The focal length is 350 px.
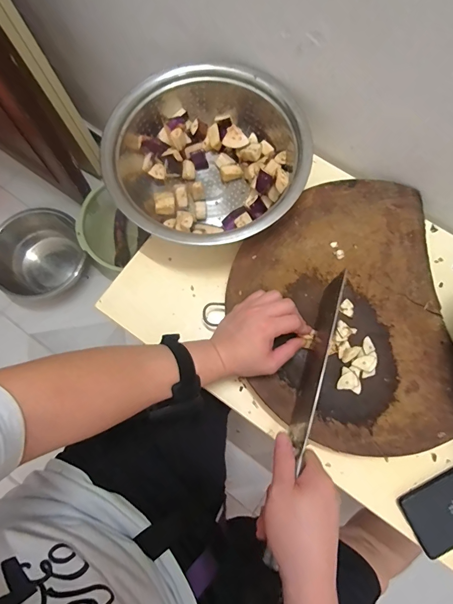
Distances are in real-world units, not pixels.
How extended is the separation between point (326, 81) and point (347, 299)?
29.8 cm

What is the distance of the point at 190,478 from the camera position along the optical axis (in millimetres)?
476

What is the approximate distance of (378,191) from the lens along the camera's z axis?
516 mm

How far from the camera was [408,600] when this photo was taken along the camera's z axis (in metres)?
0.846

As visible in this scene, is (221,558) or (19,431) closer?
(19,431)

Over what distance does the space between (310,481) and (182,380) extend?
162 mm

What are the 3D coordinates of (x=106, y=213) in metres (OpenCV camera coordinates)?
(-0.360, -0.266, 1.048)

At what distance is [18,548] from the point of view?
290 mm

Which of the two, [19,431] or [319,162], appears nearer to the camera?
[19,431]

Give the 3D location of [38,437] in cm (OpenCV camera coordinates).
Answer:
(-15.9, 11.5, 29.5)

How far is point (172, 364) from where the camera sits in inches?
14.92

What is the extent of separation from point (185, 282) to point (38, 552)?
0.349 meters

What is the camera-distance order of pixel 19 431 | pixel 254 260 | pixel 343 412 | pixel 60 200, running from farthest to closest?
pixel 60 200 → pixel 254 260 → pixel 343 412 → pixel 19 431

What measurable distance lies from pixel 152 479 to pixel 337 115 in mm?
566

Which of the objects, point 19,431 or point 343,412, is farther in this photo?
point 343,412

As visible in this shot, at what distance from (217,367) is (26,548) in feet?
0.774

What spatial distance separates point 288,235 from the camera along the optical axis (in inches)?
19.81

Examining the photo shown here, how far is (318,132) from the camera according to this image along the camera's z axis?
0.546 meters

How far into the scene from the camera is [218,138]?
0.551 m

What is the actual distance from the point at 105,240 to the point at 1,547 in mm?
872

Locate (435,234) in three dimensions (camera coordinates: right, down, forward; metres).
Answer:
(0.323, -0.104, 0.539)

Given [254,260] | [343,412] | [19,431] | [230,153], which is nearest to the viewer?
[19,431]

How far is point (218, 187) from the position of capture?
56.4 cm
